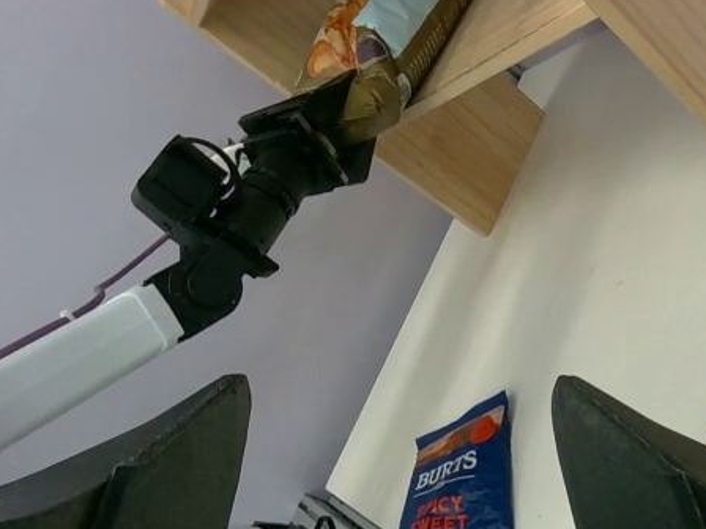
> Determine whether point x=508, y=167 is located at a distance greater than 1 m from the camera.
no
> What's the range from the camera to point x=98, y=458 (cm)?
9.5 cm
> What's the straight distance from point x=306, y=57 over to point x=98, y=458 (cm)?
66.2 cm
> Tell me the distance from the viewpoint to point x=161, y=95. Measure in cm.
80.8 cm
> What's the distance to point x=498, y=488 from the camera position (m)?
0.508 m
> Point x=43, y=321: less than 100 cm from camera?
yes
